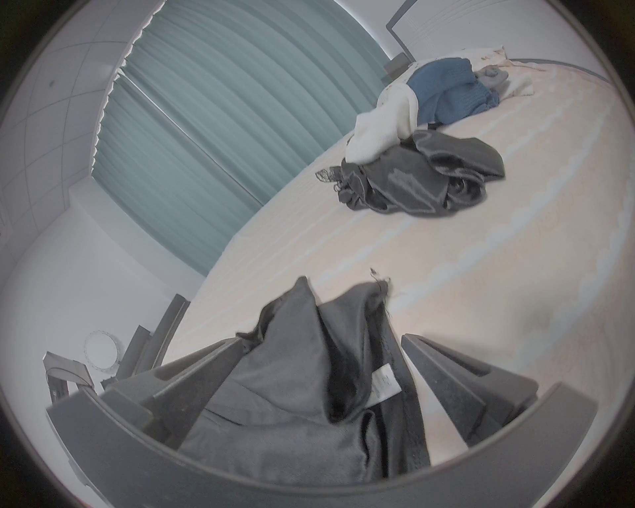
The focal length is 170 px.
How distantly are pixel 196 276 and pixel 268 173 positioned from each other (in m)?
1.913

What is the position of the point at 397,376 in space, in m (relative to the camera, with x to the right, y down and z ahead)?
(0.053, 0.081, 0.092)

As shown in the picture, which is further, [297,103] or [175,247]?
[175,247]

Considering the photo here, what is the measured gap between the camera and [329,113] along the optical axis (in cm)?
114.8

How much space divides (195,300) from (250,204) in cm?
111.7

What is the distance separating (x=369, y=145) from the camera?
23.1cm

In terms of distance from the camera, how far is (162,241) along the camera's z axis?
6.217ft

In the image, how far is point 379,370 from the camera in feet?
0.335

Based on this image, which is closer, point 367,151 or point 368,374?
point 368,374

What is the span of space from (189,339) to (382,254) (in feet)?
2.287

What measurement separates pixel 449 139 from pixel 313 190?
0.437 m

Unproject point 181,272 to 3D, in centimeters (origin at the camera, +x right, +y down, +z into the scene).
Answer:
(-195.5, 26.6, 207.4)

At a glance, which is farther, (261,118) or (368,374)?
(261,118)

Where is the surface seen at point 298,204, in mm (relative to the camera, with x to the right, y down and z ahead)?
(-58, -156, 529)

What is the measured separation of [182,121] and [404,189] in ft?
6.492

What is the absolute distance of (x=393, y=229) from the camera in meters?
0.183

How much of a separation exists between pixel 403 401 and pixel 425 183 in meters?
0.180

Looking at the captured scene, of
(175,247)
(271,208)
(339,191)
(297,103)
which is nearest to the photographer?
(339,191)

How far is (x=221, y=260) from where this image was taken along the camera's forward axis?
3.509ft

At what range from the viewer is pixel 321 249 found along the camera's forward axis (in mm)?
261

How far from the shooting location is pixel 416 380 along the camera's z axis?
84mm

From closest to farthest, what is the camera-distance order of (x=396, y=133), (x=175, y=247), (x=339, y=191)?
(x=396, y=133), (x=339, y=191), (x=175, y=247)

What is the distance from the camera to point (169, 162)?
1.296 meters
